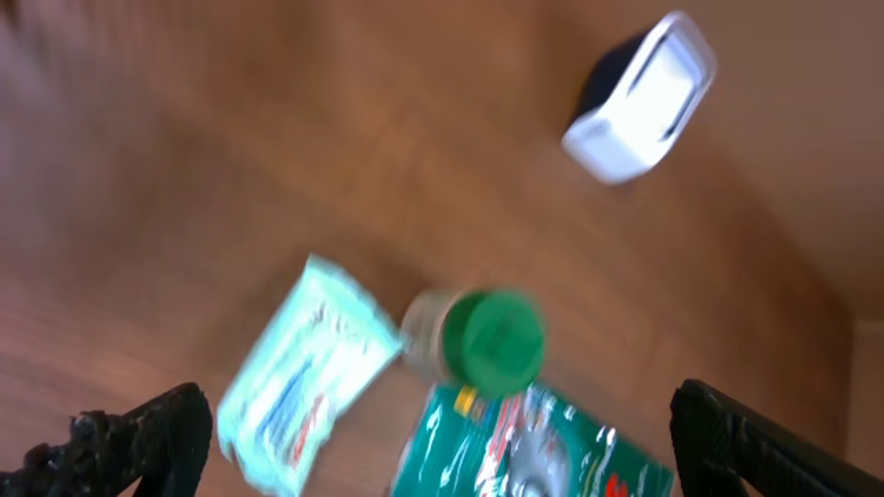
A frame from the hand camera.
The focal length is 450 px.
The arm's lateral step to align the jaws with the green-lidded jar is 1.8 cm right.
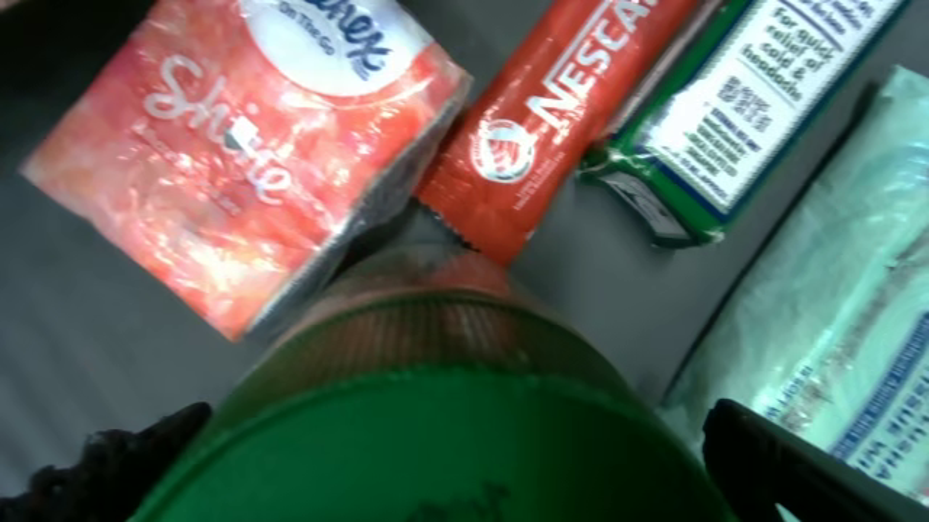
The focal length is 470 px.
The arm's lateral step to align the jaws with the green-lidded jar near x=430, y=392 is 0.3 cm left.
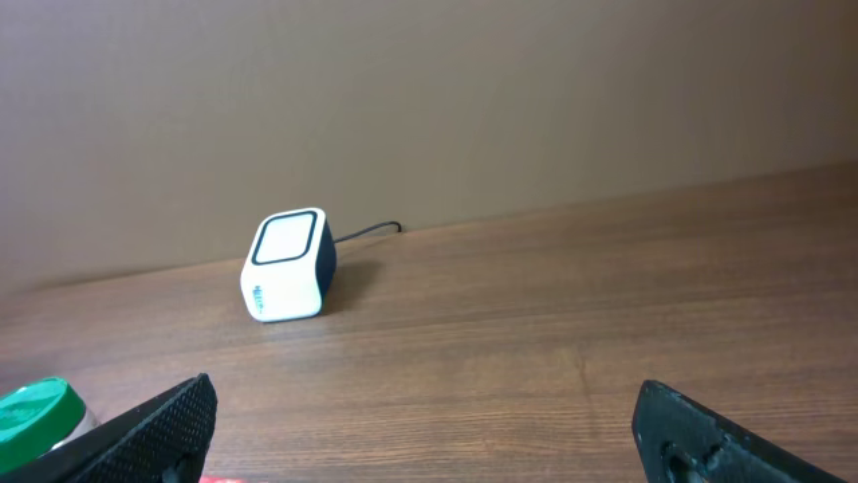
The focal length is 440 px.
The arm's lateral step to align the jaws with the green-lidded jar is 25.5 cm left.
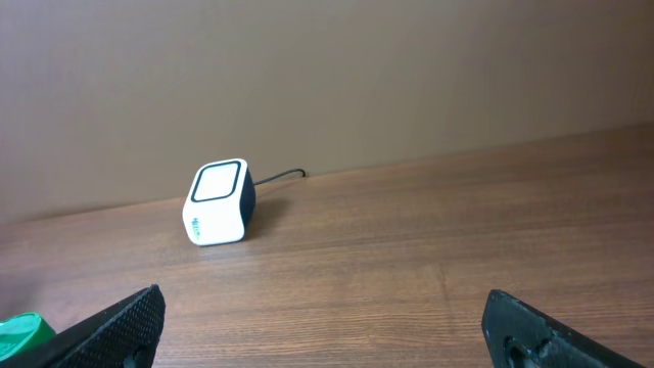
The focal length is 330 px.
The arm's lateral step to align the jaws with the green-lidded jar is 25.7 cm left.
